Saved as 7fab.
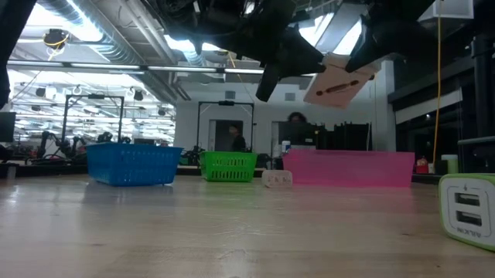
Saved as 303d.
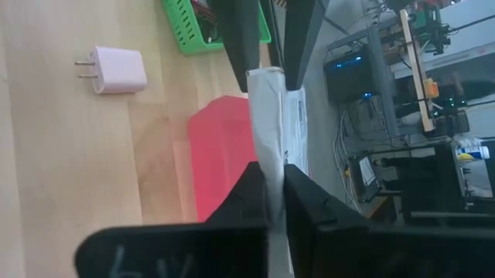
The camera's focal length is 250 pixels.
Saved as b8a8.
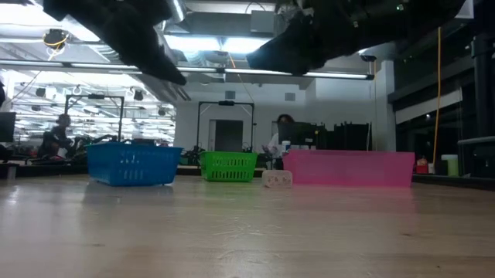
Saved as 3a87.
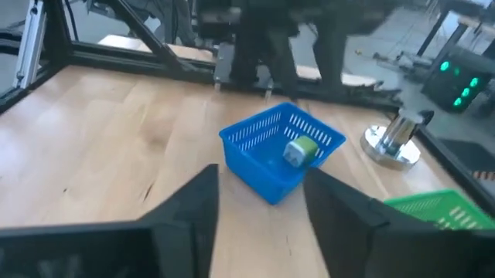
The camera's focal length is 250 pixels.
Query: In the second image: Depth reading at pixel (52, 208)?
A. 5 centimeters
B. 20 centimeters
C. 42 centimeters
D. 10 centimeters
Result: B
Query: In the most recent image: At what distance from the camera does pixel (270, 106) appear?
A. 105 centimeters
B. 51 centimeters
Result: B
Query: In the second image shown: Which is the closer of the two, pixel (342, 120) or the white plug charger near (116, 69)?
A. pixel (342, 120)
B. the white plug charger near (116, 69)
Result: B
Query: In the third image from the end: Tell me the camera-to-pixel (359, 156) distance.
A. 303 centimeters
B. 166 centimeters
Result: A
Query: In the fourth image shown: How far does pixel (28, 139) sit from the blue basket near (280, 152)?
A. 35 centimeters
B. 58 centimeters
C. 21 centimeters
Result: A
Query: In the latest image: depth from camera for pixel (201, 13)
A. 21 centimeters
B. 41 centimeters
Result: A
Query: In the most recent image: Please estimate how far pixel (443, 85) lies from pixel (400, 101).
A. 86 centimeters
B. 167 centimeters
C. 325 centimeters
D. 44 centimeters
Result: C
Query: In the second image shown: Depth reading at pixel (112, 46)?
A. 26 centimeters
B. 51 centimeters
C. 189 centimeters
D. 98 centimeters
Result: A
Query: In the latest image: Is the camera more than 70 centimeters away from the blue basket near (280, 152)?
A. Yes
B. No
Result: B
